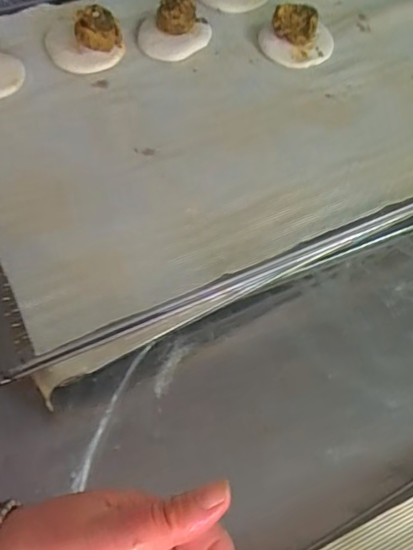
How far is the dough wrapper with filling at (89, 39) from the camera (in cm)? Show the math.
Endpoints: (44, 39), (123, 39)
True span ≈ 7.8 cm
Span in the image = 123 - 44 = 79 px
Focal length ≈ 520 px
Depth = focal length * true span / span in the image = 520 * 7.8 / 79 = 51.3 cm
